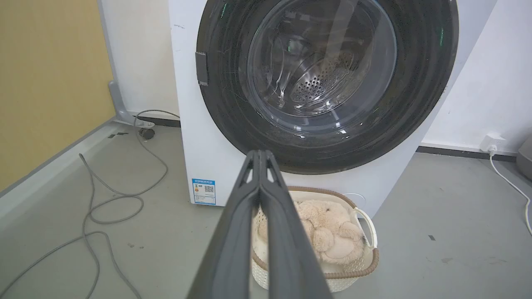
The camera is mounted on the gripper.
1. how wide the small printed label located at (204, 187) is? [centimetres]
6.8 centimetres
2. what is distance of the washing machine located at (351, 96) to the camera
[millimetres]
497 millimetres
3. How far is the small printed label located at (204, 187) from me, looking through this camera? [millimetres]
620 millimetres
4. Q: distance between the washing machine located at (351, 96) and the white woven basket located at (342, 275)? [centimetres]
40.3 centimetres
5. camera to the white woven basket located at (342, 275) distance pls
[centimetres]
41.3 centimetres
